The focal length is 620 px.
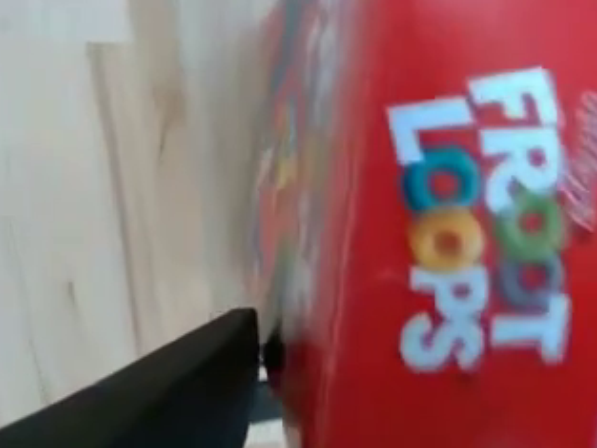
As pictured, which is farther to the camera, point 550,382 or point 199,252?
point 199,252

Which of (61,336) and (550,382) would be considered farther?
(61,336)

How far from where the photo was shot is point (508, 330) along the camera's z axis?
7.0cm

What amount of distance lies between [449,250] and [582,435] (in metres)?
0.029

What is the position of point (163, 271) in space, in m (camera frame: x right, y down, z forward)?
(-0.065, 0.024, 0.321)

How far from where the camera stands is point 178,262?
0.322 metres

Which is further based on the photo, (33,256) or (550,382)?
(33,256)

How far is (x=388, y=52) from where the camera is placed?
67 mm

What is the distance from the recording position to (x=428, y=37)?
6.7 cm

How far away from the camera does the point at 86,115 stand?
308mm

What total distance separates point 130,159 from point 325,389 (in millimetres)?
259

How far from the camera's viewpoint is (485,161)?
6.8cm

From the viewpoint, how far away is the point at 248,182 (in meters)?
0.321

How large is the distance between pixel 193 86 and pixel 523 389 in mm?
268

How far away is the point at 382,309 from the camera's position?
0.229 feet

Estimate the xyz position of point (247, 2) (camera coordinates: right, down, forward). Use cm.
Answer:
(-2.4, -10.7, 31.0)

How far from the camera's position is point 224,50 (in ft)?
1.022

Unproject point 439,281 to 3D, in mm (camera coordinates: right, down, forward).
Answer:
(16, 7, 69)

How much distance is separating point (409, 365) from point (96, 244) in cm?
26.8

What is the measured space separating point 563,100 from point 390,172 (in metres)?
0.022
